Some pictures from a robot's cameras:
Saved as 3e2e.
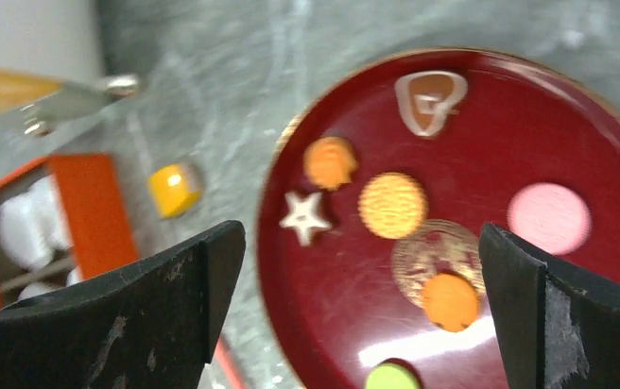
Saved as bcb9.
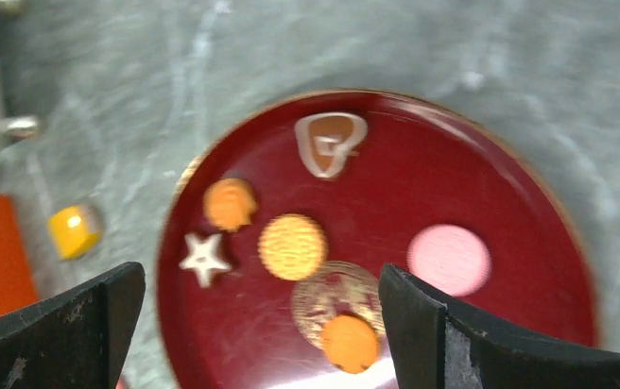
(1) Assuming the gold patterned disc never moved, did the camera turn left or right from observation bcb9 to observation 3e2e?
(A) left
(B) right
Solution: (A) left
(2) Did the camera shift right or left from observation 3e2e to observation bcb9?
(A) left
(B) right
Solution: (B) right
